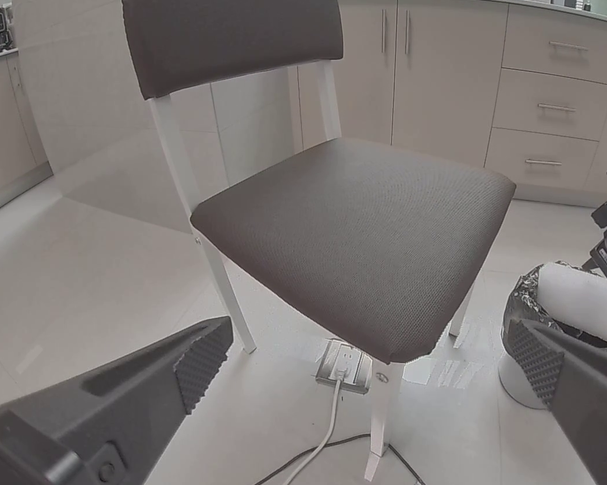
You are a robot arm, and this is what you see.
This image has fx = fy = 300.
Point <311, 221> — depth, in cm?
About 37.7 centimeters from the camera.
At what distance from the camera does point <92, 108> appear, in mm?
Somewhere near 927 millimeters.
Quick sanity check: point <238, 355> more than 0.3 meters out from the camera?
yes
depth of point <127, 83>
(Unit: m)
It's about 0.791 meters away.
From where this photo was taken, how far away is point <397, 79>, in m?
Approximately 0.918 meters.
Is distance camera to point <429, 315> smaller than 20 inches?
yes
